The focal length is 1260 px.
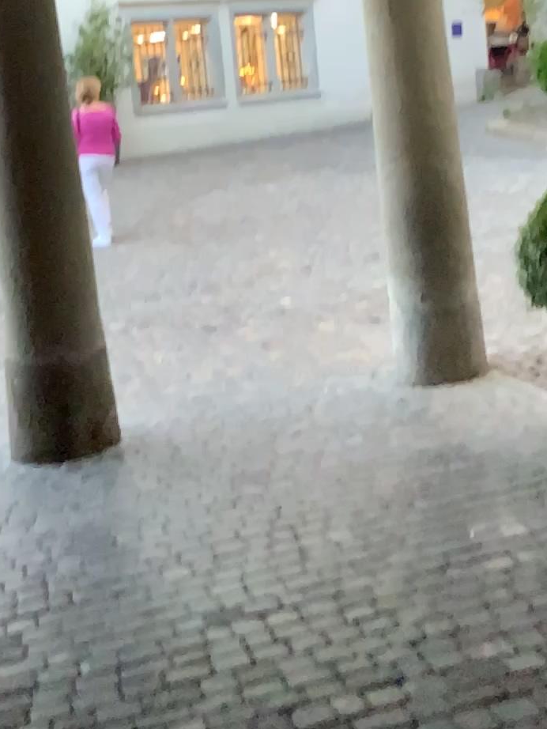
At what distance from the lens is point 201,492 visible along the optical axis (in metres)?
4.57

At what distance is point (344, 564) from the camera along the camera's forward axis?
3758 mm

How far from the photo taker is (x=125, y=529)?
429 cm

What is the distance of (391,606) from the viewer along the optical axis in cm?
343
